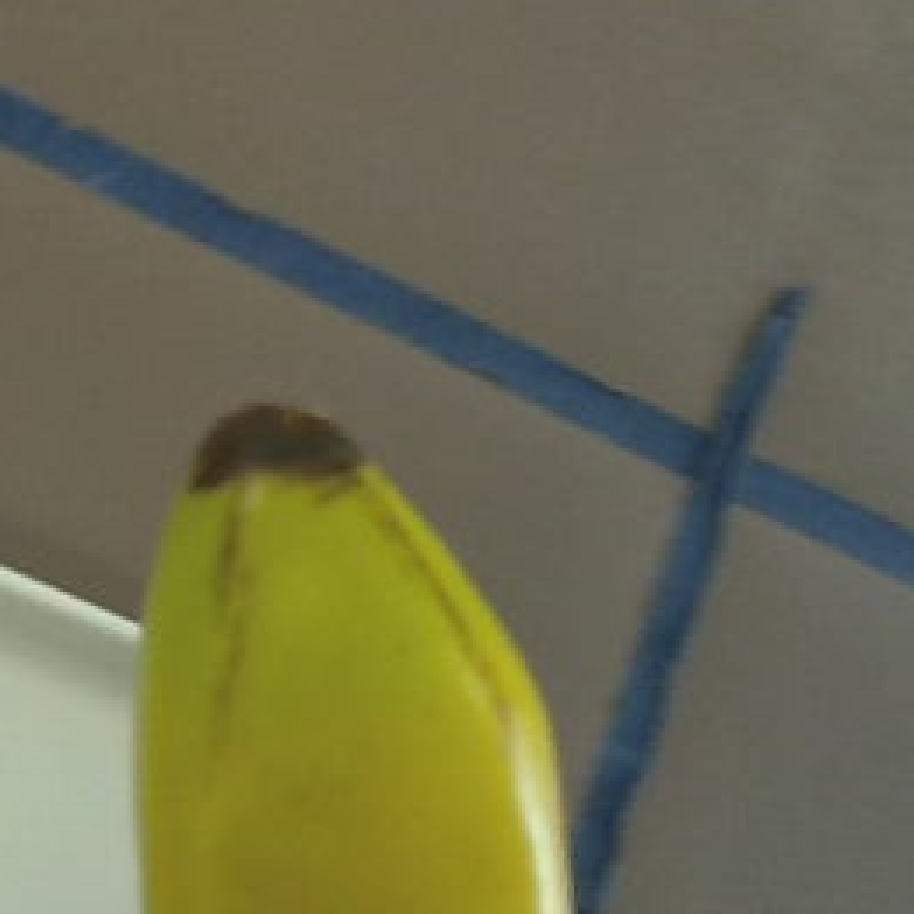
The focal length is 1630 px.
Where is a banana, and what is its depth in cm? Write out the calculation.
Position in the image: (351, 817)
Endpoints: (136, 820), (555, 789)
Size in the image = √((555 - 136)² + (820 - 789)²) = 420 px
Physical size ≈ 3.4 cm
Depth = focal length × physical size / size in the image = 1630 × 3.4 / 420 = 13.2 cm
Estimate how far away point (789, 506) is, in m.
0.311
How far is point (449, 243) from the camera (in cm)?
30.0
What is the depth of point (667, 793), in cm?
29.9
